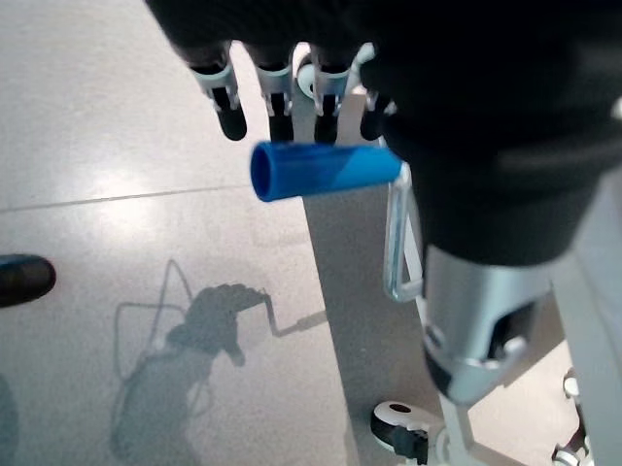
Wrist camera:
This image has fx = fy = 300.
distance from camera to the point at x=184, y=377?

491 mm.

distance from camera to the point at x=20, y=47?

469 mm.

distance from camera to the point at x=259, y=341?

550 mm.

distance from camera to the point at x=63, y=383?

427 mm.

distance from camera to the point at x=132, y=157?

520 mm.

distance from camera to the point at x=72, y=391?

429 mm.

